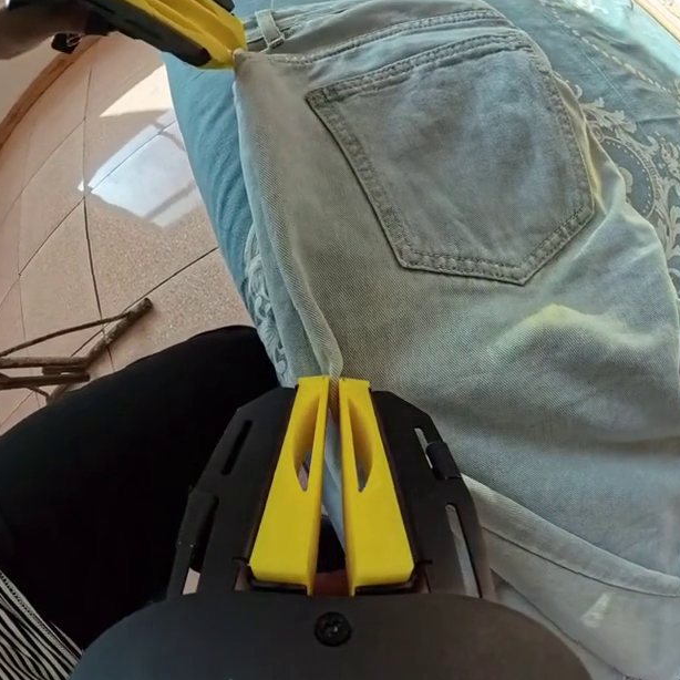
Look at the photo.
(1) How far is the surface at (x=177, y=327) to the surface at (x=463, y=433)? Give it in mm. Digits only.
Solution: 1063
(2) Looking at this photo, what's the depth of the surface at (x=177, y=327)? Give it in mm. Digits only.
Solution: 1041
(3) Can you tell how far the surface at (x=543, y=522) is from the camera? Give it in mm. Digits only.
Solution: 195
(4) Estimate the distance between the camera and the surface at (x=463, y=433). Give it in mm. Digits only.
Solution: 239
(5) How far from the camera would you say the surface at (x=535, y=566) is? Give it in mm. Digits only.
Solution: 195
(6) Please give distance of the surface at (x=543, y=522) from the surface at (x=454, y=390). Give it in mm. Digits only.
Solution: 136
